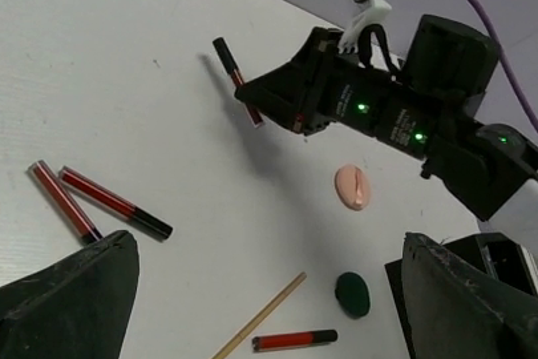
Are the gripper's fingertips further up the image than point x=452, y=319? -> yes
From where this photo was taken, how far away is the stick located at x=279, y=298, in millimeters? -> 519mm
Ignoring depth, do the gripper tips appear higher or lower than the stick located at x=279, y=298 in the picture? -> higher
